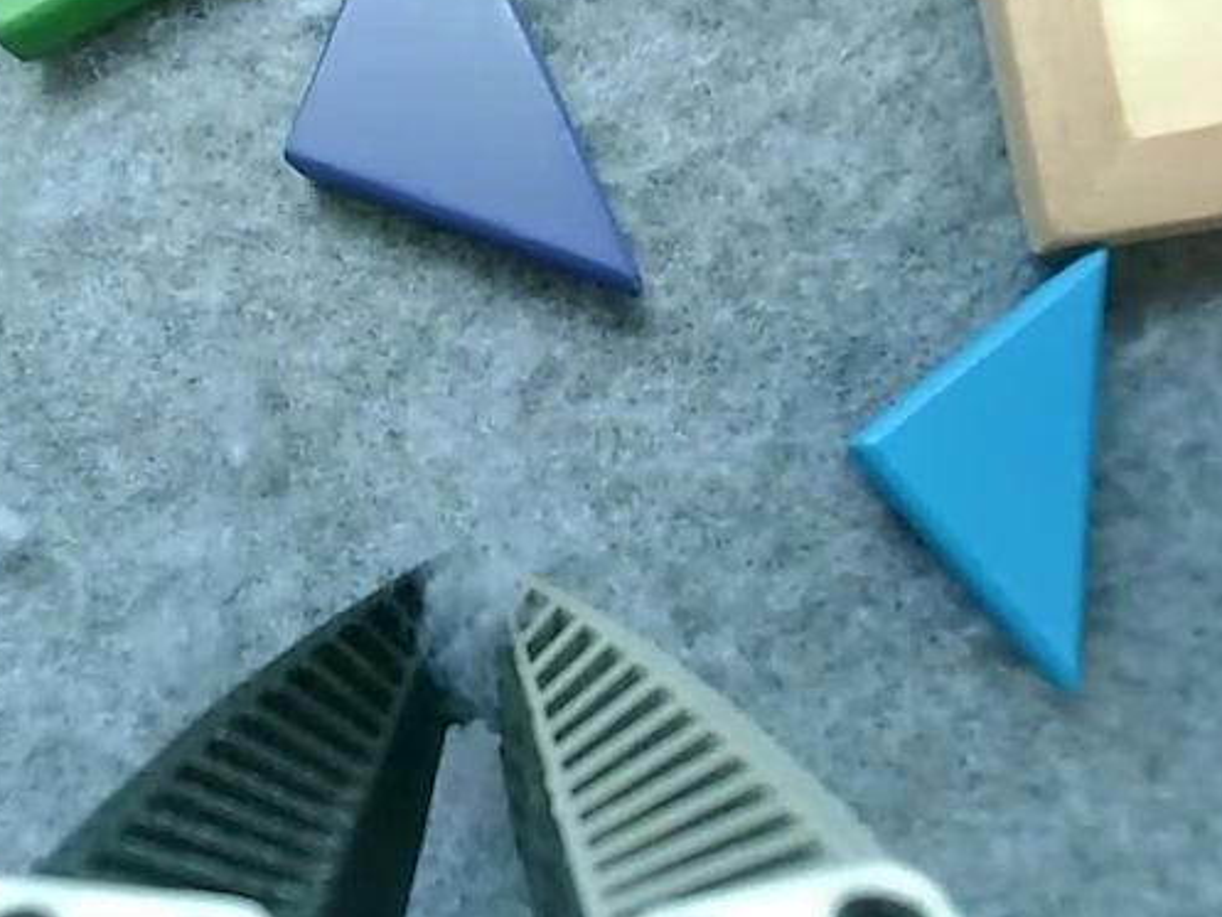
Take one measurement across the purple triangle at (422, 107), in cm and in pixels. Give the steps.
True size ~ 3.2 cm
Endpoints: (292, 166), (539, 55)
Size in pixels = sqrt((539 - 292)**2 + (166 - 55)**2) = 271 px
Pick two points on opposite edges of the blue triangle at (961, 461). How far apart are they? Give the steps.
True size ~ 2.4 cm
Endpoints: (853, 454), (1093, 470)
Size in pixels = sqrt((1093 - 853)**2 + (470 - 454)**2) = 241 px
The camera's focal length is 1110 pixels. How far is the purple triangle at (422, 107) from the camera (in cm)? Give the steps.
Distance from the camera = focal length * true size / size in pixels = 1110 * 3.2 / 271 = 13.1 cm
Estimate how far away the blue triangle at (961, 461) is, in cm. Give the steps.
Distance from the camera = focal length * true size / size in pixels = 1110 * 2.4 / 241 = 11.1 cm
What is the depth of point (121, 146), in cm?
14.8
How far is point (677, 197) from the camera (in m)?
0.134
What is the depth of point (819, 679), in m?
0.127
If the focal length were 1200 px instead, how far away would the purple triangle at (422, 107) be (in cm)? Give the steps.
Distance from the camera = focal length * true size / size in pixels = 1200 * 3.2 / 271 = 14.2 cm
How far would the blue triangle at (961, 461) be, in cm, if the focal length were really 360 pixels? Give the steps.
Distance from the camera = focal length * true size / size in pixels = 360 * 2.4 / 241 = 3.6 cm
